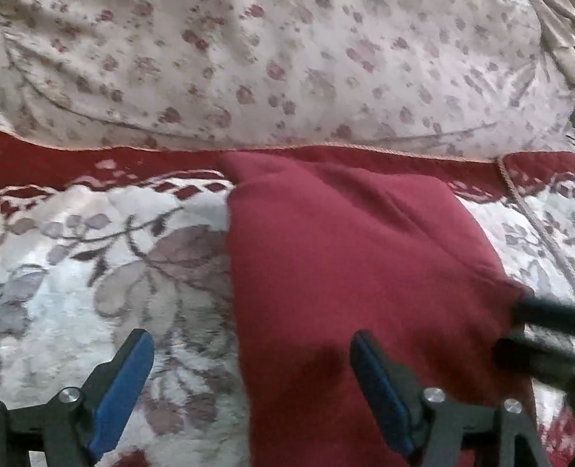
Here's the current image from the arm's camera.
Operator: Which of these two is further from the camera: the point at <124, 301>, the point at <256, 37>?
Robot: the point at <256, 37>
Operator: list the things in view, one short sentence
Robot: Plain red cloth, floral fabrics with red trim, and gripper fingers with blue pads.
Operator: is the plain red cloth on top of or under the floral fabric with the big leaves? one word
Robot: on
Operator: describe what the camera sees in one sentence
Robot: A plain dark red piece of fabric lies on floral-patterned bedding or upholstery, with blue-tipped gripper fingers in the foreground.
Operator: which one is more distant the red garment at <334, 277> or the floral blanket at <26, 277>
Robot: the floral blanket
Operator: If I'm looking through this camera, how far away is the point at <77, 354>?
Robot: ~15.3 centimeters
